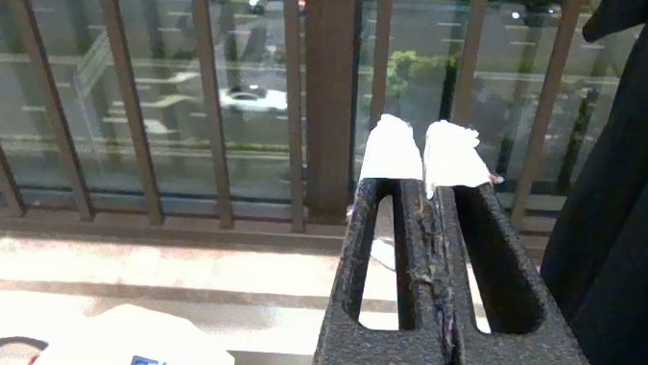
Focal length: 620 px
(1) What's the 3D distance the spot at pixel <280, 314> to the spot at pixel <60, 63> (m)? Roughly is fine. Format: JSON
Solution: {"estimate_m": 0.58}
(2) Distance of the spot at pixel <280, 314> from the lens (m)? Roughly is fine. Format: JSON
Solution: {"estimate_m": 1.20}
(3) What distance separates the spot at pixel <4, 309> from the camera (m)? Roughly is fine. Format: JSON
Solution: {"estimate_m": 1.25}
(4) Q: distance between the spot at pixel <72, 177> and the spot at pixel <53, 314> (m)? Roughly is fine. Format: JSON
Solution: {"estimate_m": 0.31}
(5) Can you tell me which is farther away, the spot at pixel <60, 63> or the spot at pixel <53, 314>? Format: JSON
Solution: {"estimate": "spot at pixel <53, 314>"}
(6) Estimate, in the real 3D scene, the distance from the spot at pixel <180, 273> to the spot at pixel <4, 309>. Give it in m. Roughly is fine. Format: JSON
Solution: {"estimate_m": 0.39}
